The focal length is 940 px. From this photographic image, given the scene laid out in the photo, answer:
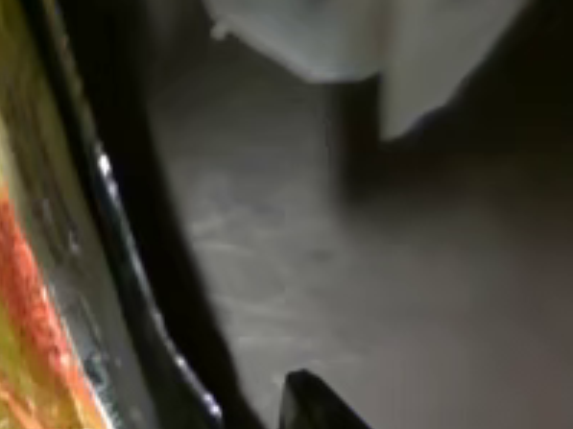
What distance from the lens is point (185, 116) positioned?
0.110 metres

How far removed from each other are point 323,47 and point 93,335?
42mm

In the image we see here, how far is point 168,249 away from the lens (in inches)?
4.61

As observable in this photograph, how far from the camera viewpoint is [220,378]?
0.125m

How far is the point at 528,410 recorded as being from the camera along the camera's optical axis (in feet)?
0.406

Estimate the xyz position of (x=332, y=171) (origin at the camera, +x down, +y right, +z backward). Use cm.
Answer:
(-0.5, 0.5, -11.2)

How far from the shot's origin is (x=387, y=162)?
0.364 feet

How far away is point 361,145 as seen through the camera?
110mm

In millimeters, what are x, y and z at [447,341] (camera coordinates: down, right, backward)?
(15, 18, -120)

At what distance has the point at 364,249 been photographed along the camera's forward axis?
11.6cm

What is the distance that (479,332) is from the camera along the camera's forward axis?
4.71 inches

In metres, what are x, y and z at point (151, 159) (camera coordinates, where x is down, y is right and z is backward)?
(-0.007, -0.017, -0.112)

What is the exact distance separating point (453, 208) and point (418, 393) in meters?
0.025

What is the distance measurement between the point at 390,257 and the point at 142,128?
0.108 feet

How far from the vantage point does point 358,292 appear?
0.388 ft

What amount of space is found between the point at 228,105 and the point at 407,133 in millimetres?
20
